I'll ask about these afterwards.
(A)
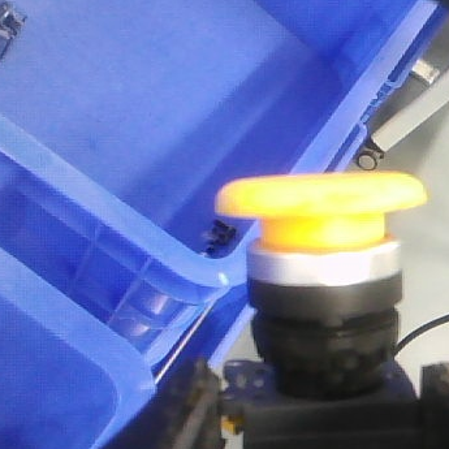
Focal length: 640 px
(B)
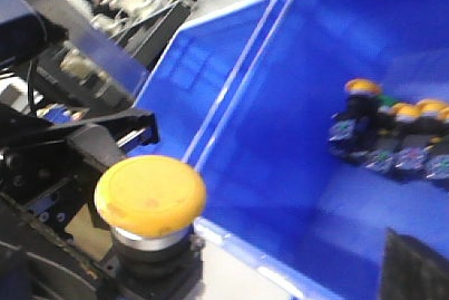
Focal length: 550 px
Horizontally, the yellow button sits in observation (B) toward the left.
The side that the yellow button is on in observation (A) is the right.
